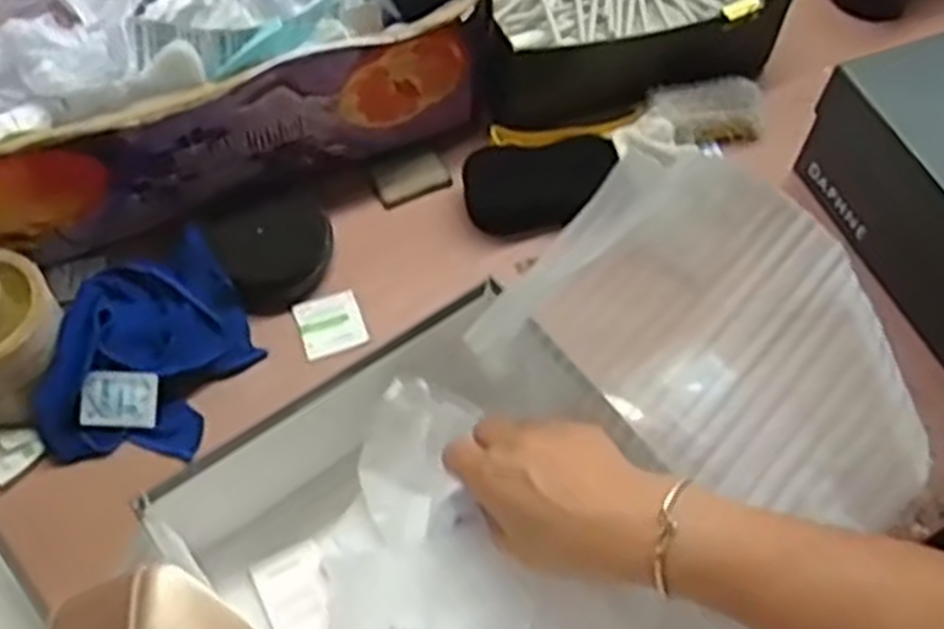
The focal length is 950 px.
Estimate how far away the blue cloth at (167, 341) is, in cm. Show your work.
Opposite edges: (190, 227), (190, 461)
True span ≈ 15.5 cm
Span in the image = 461 - 227 = 234 px
Depth = focal length * true span / span in the image = 950 * 15.5 / 234 = 62.9 cm
